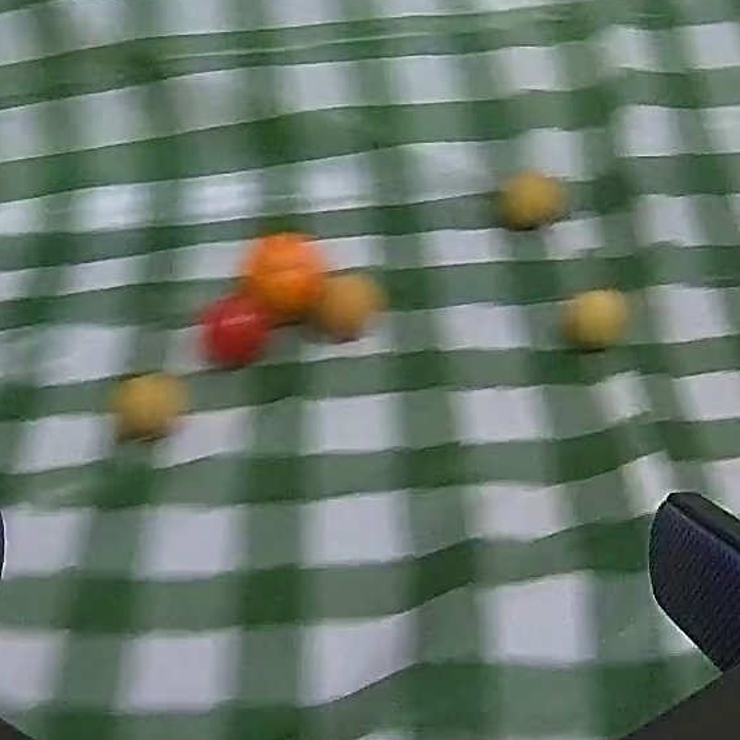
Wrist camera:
width of the large dimpled orange near (282, 273) in cm? No need to be exact. Say it as you would aloud. -> Four centimetres.
Can you tell how far the large dimpled orange near (282, 273) is from the camera in cm? No need to be exact. Say it as you would aloud. -> Forty-five centimetres.
Calculate the distance from the smooth yellow-orange fruit near (349, 302) to the large dimpled orange near (282, 273). [cm] No need to be exact. Say it as you would aloud. -> Three centimetres.
